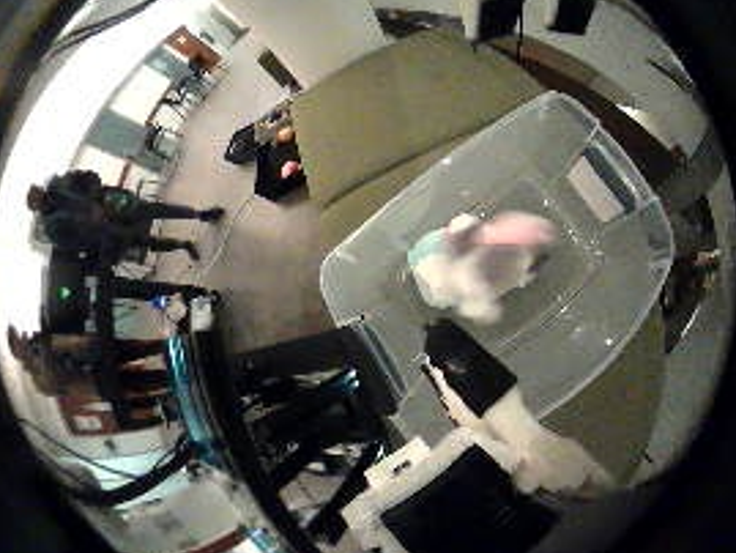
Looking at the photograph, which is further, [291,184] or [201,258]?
[201,258]

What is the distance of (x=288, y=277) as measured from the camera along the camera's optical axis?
1.16 metres

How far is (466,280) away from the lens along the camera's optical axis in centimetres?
25.5

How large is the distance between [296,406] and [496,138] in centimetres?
51.6

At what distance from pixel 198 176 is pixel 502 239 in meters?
3.08

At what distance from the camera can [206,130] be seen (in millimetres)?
2173

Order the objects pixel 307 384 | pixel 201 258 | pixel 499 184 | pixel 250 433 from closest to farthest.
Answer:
pixel 250 433 < pixel 499 184 < pixel 307 384 < pixel 201 258

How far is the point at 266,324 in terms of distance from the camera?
1189 millimetres

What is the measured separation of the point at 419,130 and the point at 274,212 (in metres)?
1.12

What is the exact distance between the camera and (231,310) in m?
1.32

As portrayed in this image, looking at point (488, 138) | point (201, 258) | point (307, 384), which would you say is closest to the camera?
point (488, 138)

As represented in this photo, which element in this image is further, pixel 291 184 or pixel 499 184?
pixel 291 184

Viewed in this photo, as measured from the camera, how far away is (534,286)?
318 millimetres

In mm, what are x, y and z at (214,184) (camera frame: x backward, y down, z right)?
(-1678, -923, -1578)

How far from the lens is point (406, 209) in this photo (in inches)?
10.33

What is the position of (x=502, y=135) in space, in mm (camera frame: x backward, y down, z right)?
(-211, -187, 185)

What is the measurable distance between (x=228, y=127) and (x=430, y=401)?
124.60 inches

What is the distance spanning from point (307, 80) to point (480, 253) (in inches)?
45.32

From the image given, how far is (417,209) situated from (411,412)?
268 millimetres

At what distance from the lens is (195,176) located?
1.96m

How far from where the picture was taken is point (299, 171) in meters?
1.04

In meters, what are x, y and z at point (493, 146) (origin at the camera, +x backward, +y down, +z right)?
(-0.226, -0.176, 0.176)

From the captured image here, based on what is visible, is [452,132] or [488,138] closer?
[488,138]
